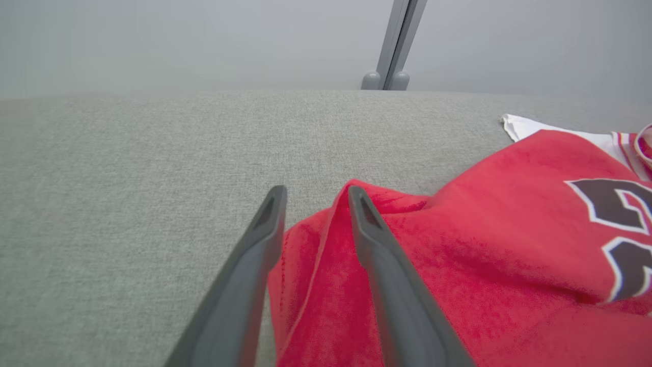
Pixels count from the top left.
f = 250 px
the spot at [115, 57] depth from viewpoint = 19 inches
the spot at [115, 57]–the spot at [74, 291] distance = 21 inches
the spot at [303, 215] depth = 6 inches
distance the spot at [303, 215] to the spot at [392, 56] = 19 inches
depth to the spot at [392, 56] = 21 inches
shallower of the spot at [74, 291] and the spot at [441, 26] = the spot at [74, 291]
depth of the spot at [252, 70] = 20 inches
